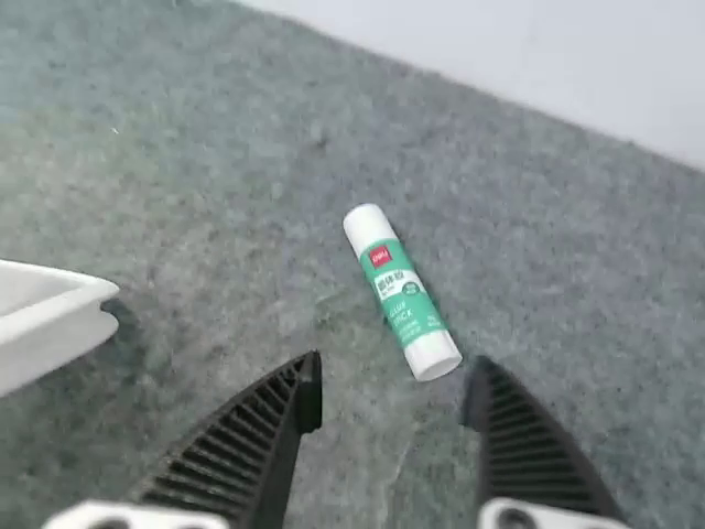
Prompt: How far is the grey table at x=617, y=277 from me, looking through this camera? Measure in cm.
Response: 24.3 centimeters.

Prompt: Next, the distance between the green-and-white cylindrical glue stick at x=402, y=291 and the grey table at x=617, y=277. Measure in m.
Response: ~0.114 meters

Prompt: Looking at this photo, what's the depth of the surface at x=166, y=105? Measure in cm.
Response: Close to 29.9 centimeters.

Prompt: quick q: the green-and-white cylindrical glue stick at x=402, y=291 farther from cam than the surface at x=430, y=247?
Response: no

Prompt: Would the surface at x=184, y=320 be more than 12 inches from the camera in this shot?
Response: no

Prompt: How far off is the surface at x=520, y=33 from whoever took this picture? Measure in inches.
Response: Roughly 11.7 inches.

